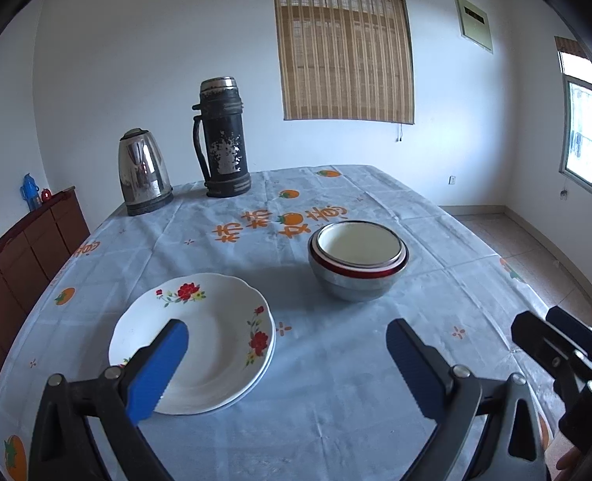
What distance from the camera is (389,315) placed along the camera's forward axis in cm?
26.6

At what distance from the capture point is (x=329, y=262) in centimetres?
25.4

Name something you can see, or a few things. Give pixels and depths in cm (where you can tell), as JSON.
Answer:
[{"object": "brown sideboard", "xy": [26, 251]}, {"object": "tall dark thermos", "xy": [222, 139], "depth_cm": 55.6}, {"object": "table", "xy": [332, 396], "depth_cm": 18.6}, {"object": "steel kettle", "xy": [144, 172], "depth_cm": 56.3}]

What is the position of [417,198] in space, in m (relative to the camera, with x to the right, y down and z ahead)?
(0.326, -0.115, 0.583)

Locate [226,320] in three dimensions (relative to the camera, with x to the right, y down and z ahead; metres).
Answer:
(-0.076, 0.088, 0.246)

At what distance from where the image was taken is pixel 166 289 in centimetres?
26.0

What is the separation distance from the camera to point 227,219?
0.505 meters

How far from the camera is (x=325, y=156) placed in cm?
192.6

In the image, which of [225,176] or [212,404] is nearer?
[212,404]

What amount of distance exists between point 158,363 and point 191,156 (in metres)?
1.985

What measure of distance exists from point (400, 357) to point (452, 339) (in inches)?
7.97

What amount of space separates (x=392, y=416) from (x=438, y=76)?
2.595m

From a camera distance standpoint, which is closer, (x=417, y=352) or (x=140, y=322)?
(x=417, y=352)

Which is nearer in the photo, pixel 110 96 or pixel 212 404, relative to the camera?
pixel 212 404

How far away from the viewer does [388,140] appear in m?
1.903

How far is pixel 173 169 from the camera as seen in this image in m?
1.765

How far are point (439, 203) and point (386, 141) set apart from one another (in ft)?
3.253

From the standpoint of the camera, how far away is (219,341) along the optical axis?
224 millimetres
